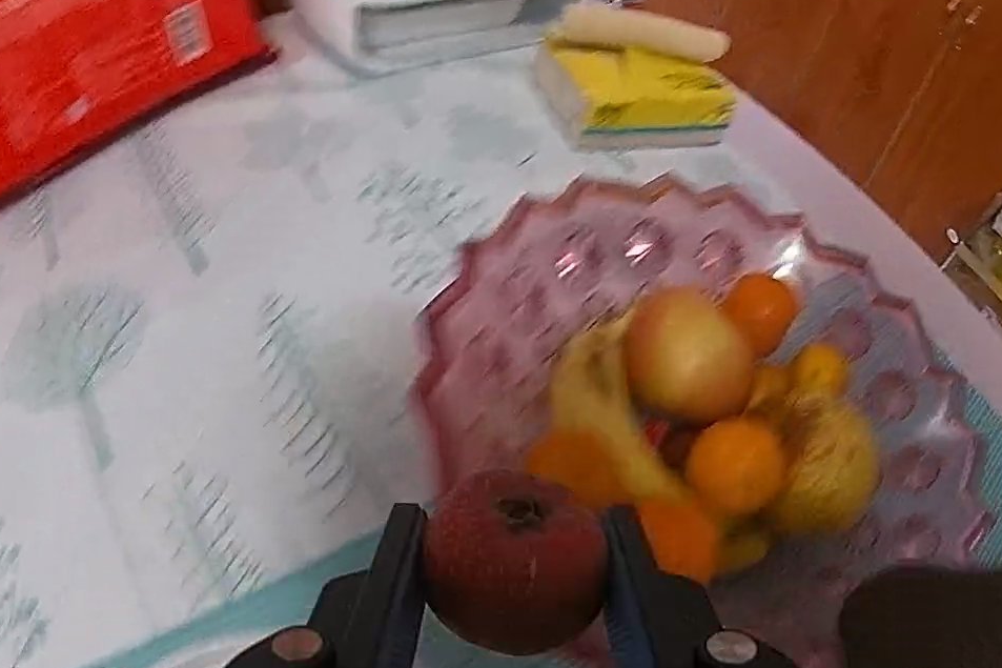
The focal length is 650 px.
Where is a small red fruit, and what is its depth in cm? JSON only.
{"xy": [516, 562], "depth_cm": 10.0}
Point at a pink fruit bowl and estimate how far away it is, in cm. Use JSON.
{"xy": [539, 260], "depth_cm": 30.9}
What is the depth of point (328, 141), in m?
0.426
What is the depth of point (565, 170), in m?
0.440
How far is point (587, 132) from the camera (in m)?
0.444
